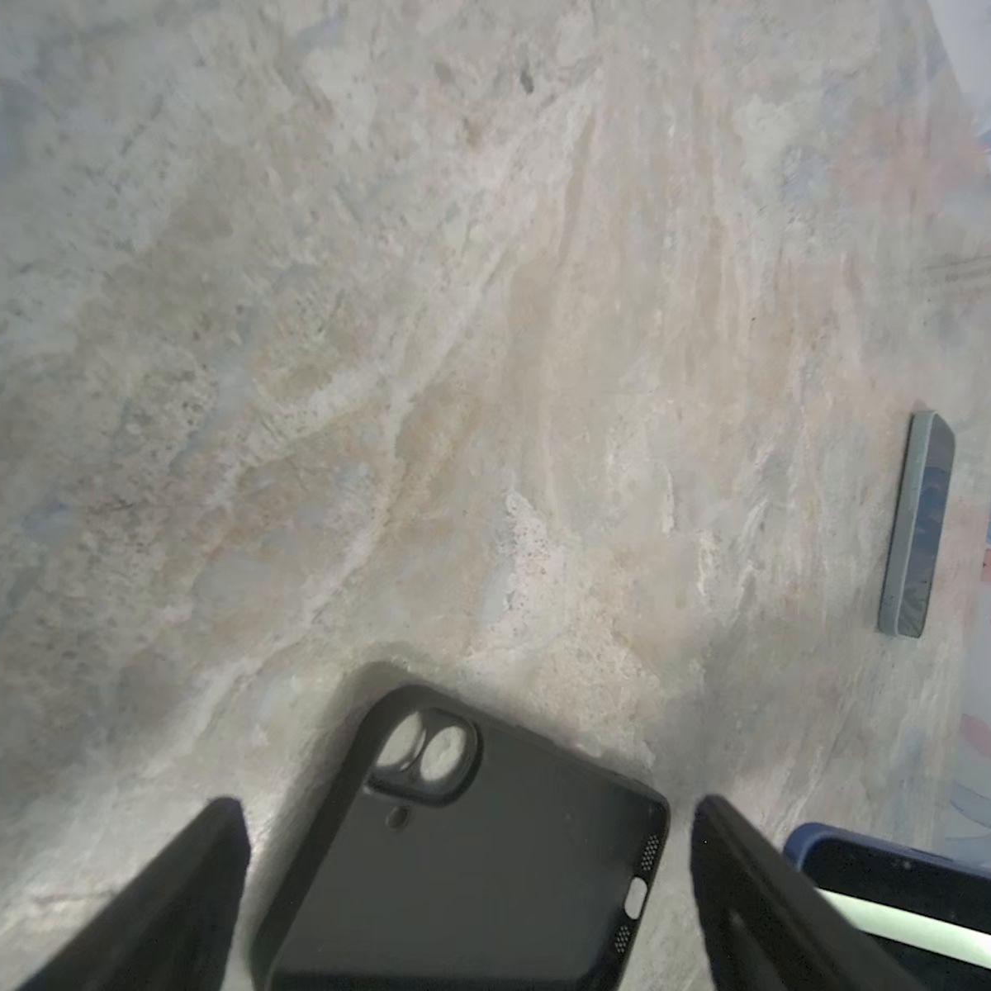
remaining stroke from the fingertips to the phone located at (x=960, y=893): 5 cm
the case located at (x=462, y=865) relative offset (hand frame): 0 cm to the right; 7 cm down; 4 cm forward
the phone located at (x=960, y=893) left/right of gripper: right
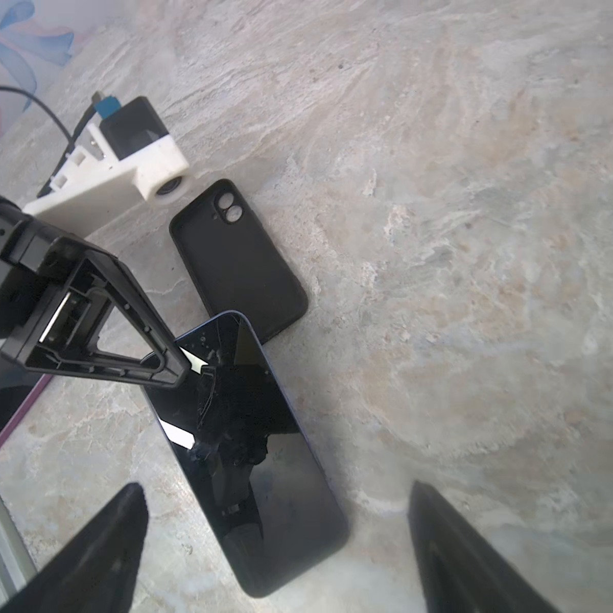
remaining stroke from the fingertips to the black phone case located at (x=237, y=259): 22 cm
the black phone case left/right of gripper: left
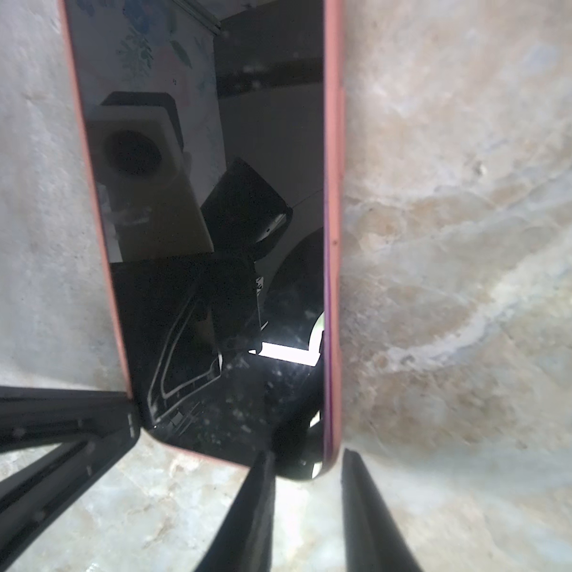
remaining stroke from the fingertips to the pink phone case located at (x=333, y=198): 2 cm
